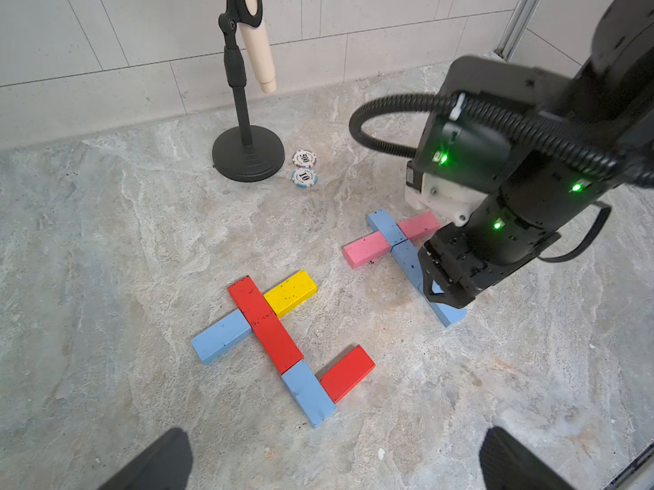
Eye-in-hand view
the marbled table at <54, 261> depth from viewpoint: 39.6 cm
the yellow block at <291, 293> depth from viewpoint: 37.3 cm
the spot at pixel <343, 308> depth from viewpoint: 38.1 cm
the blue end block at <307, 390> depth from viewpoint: 31.2 cm
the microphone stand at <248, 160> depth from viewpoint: 49.0 cm
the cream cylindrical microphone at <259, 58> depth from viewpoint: 43.3 cm
